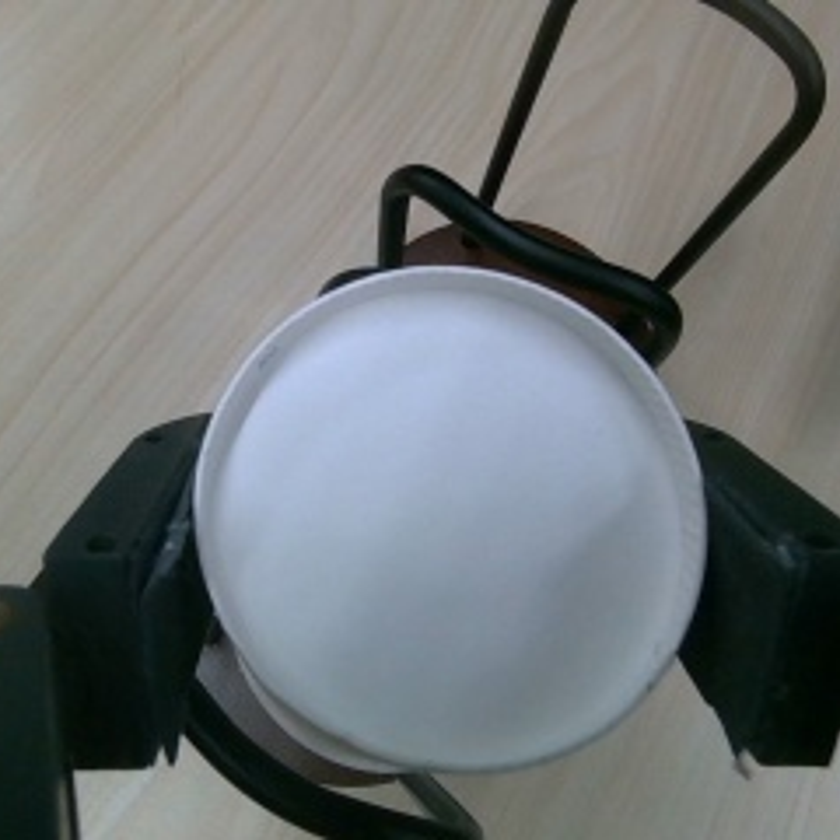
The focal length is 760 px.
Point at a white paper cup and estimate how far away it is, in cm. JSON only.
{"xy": [449, 498], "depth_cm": 7.9}
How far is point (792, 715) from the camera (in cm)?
7.2
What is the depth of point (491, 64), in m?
0.326
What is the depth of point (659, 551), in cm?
7.8
